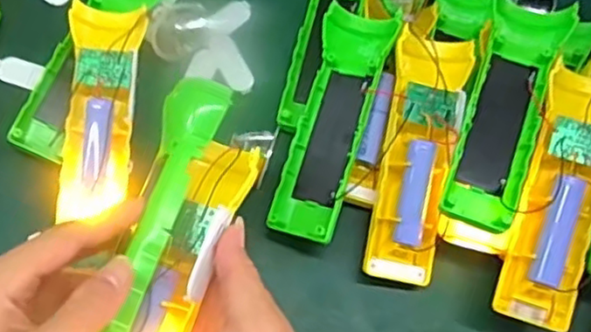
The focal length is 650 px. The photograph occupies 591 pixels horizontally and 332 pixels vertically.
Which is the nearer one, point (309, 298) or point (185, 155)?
point (185, 155)

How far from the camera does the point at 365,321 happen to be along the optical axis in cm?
41.5

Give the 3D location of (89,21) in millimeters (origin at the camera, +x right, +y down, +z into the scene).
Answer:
(-139, -98, 430)

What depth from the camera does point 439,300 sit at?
42.5 cm

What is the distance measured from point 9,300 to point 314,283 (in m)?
0.199

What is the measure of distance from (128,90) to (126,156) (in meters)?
0.044

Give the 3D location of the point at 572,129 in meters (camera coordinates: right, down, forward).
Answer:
(0.165, -0.022, 0.406)

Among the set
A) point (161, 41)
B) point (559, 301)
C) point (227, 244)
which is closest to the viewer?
point (227, 244)

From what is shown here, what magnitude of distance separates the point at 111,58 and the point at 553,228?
0.965ft

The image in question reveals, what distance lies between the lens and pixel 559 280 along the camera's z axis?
392 millimetres

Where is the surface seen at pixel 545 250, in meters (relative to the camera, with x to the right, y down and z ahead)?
(0.144, 0.049, 0.393)

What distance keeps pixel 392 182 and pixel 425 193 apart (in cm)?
2.2

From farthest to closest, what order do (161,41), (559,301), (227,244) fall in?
1. (161,41)
2. (559,301)
3. (227,244)

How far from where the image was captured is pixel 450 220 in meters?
0.413

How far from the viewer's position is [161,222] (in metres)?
0.322

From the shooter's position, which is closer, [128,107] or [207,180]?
[207,180]

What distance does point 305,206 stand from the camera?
16.56 inches

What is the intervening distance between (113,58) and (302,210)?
0.161 metres

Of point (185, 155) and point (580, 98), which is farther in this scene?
point (580, 98)

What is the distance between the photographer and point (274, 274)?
16.19 inches

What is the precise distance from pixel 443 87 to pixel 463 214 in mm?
84

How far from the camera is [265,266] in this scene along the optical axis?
0.411 metres

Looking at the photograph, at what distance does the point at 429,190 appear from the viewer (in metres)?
0.411
